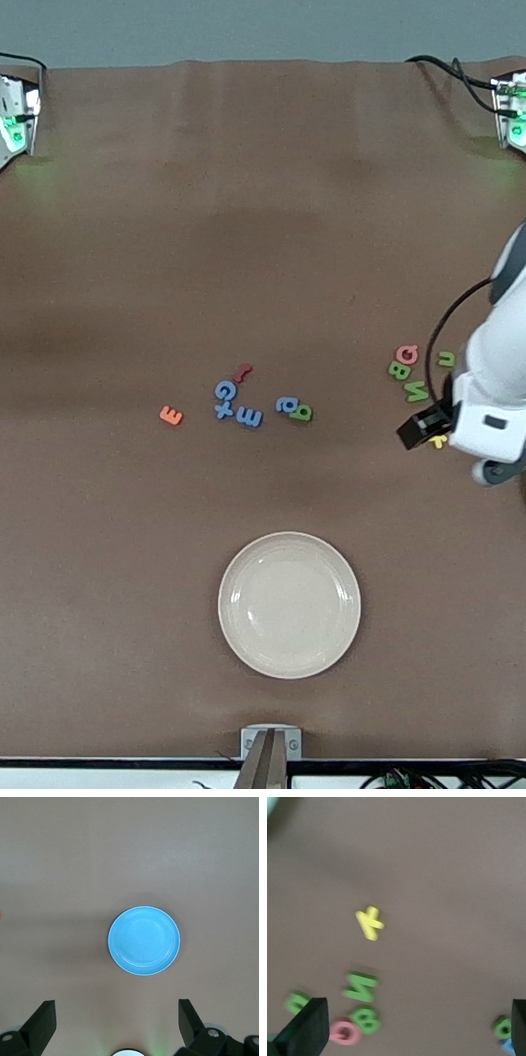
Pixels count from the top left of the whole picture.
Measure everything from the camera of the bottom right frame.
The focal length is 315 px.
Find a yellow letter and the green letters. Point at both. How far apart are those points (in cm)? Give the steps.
Yellow letter: pixel (370, 923), depth ≈ 33.7 cm
Green letters: pixel (362, 986), depth ≈ 35.4 cm
Difference across the image ≈ 7.3 cm
Depth difference = 35.4 - 33.7 = 1.7 cm
Straight-line distance = sqrt(difference across the image^2 + depth difference^2) = sqrt(7.3^2 + 1.7^2) = 7.5 cm
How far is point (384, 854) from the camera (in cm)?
32.8
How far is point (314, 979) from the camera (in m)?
0.358
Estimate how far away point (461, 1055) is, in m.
0.389
